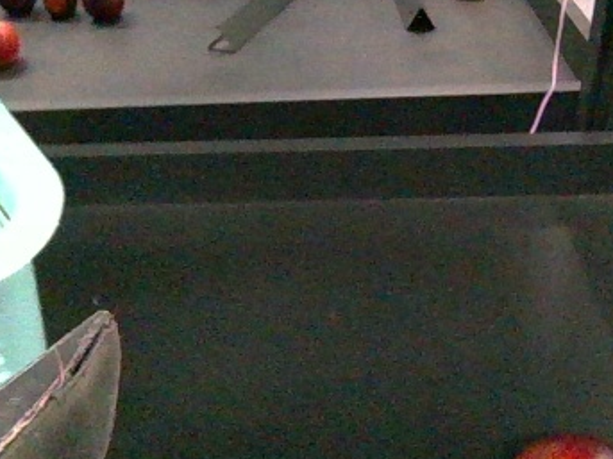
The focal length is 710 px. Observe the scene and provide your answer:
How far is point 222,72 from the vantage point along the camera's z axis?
1077 millimetres

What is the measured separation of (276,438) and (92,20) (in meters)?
0.96

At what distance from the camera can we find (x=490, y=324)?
0.65 metres

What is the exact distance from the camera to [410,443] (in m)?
0.55

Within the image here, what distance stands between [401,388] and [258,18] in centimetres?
80.9

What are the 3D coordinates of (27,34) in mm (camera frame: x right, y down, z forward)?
(-481, -338, 1239)

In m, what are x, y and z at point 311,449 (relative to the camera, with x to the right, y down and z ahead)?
(0.005, 0.167, 0.555)

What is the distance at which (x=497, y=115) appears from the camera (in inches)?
33.68

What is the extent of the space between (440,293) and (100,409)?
61.5 centimetres

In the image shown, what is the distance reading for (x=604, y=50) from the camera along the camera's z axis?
0.76 meters

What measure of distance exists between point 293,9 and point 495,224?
672mm

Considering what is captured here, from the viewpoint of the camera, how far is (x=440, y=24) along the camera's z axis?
117.5 centimetres

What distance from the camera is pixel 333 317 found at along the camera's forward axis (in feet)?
2.20

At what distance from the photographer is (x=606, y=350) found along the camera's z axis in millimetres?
618

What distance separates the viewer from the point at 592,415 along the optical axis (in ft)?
1.84

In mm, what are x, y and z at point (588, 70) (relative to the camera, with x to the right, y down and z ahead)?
(325, -183, 790)
